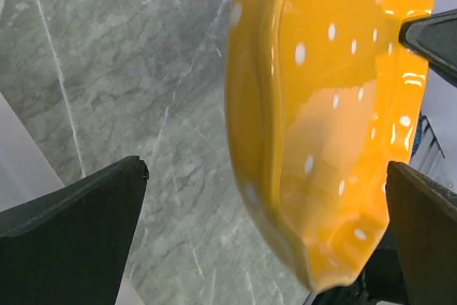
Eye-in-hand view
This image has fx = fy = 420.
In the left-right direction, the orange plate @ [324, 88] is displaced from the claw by 24 millimetres to the right.
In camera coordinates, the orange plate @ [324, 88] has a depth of 184 millimetres.
